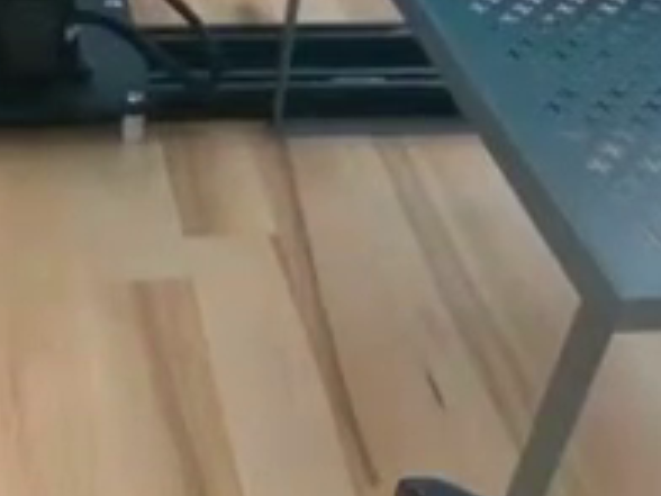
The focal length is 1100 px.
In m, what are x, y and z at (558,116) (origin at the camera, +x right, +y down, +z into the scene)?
(0.064, -0.038, 0.349)

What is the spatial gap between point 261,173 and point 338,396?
158 millimetres

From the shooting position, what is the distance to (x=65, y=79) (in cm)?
56.9

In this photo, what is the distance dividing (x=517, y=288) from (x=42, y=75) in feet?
0.852

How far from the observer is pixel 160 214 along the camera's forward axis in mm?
532

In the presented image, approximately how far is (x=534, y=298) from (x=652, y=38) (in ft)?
0.531

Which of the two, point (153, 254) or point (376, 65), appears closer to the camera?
point (153, 254)

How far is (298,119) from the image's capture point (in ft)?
2.034

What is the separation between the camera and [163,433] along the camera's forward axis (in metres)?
0.423

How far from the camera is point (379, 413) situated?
1.486ft

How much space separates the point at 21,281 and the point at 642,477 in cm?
26.8

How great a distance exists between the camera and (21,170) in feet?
1.785

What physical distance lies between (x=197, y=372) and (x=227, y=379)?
13mm

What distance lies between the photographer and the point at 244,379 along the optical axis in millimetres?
454

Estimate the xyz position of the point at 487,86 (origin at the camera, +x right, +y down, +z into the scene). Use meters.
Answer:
(0.045, -0.049, 0.358)

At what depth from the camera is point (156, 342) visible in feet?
1.520

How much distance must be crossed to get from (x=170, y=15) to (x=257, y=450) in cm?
33.6

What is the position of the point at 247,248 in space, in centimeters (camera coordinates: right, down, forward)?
(-4.1, 0.0, 52.4)

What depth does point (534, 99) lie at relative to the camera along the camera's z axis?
354 mm
